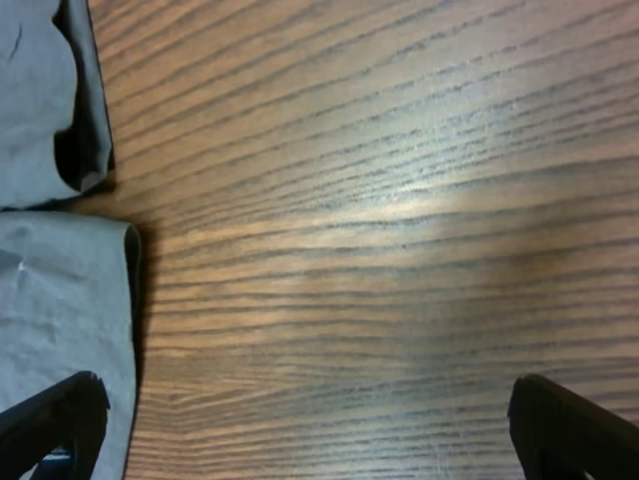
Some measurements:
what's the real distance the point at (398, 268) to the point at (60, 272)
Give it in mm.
165 millimetres
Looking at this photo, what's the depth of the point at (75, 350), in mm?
219 millimetres
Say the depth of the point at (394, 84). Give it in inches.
6.3 inches
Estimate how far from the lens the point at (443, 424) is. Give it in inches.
6.6 inches
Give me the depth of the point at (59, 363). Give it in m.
0.223 metres
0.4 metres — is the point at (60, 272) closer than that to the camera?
yes
